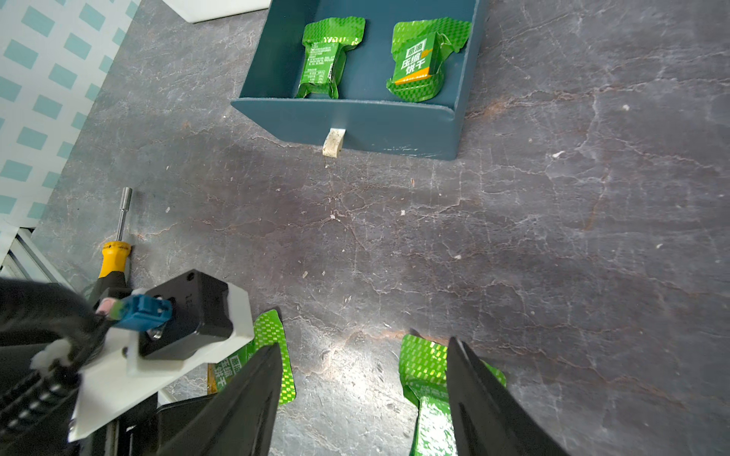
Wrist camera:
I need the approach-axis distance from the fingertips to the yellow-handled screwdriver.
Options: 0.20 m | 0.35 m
0.20 m
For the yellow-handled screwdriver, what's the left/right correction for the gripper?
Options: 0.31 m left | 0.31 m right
0.31 m left
